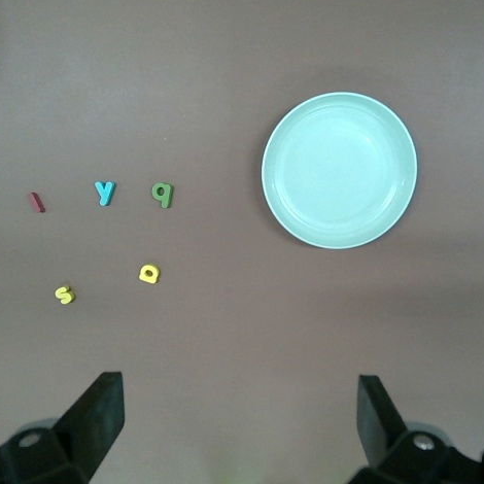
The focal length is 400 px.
Could you estimate how far the blue plate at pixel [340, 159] is from the fingertips of the gripper? (Unit: cm)
41.1

